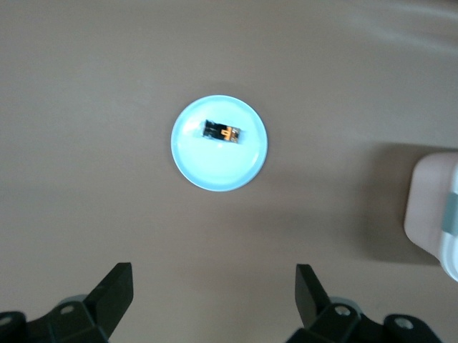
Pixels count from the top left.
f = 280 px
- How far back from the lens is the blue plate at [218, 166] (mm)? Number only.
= 558
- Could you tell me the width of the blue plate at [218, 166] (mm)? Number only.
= 187
